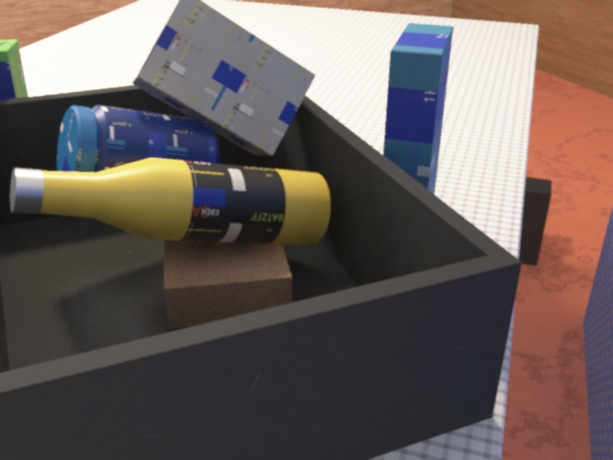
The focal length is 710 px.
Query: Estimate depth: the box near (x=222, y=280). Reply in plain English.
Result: The box near (x=222, y=280) appears at a camera distance of 52.6 cm.
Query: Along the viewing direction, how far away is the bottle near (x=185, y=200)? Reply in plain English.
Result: Measured from the camera, the bottle near (x=185, y=200) is 50.3 cm away.
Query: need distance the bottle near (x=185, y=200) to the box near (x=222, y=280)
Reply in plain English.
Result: In the real scene, the bottle near (x=185, y=200) and the box near (x=222, y=280) are separated by 6.7 cm, point to point.
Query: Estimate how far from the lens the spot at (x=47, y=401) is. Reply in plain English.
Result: The camera sees the spot at (x=47, y=401) at a depth of 31.8 cm.
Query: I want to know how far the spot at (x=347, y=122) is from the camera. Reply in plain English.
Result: The range from the camera to the spot at (x=347, y=122) is 92.6 cm.
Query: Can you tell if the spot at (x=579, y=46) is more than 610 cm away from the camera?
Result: nope
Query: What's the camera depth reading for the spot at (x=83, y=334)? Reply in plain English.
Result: The estimated depth of the spot at (x=83, y=334) from the camera is 52.9 cm.
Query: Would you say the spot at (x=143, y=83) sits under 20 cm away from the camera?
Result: nope
